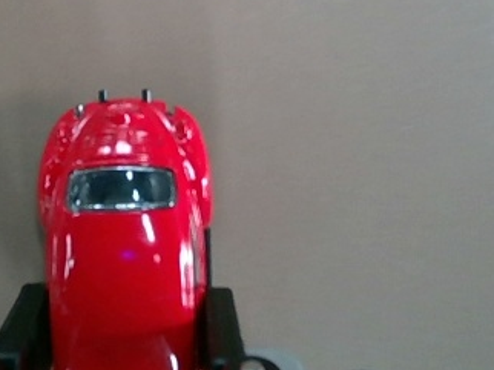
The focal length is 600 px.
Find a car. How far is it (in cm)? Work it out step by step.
Location: (126, 198)
Edges: (46, 280), (207, 280)
Span in pixels = 207 − 46 = 161 px
Physical span ≈ 3.9 cm
Distance from the camera = focal length × physical span ÷ span in pixels = 600 × 3.9 ÷ 161 = 14.5 cm
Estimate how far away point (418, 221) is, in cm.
18.1
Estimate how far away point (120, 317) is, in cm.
13.3
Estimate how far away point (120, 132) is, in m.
0.140
